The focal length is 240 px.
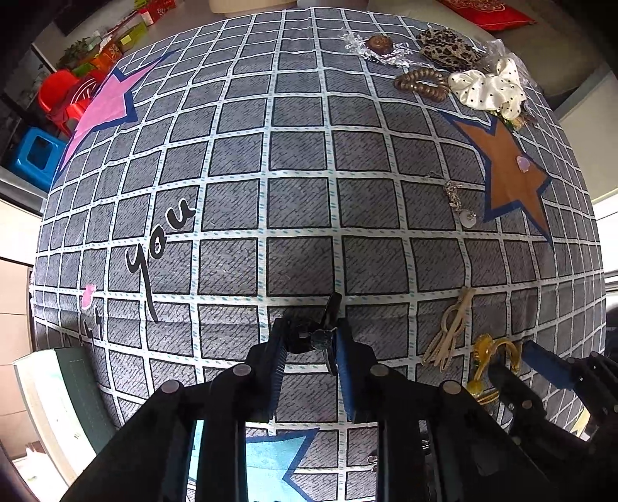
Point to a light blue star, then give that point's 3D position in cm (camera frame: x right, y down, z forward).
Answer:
(270, 459), at (-2.7, 12.4, 11.2)

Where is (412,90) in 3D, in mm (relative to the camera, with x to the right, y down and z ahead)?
(88, -151, 153)

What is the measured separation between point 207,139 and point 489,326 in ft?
0.784

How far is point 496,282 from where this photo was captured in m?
0.130

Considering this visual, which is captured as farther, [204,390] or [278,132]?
[278,132]

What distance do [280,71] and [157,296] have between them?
20.6 centimetres

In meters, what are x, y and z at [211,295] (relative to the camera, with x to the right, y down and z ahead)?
(-0.058, 0.018, 0.128)

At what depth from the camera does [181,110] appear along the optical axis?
0.152m

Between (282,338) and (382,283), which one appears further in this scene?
(382,283)

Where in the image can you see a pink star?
[104,104]

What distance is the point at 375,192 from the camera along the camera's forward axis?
0.139 meters

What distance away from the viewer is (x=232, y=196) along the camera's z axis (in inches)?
5.44

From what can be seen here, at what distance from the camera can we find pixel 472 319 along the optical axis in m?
0.126

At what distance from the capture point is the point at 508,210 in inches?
5.47

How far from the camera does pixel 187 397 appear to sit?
66mm

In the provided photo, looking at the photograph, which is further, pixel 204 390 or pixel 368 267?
pixel 368 267

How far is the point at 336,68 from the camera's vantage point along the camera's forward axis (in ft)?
0.520

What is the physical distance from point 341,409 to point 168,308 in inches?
4.74

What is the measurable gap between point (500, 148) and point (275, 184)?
0.205 metres
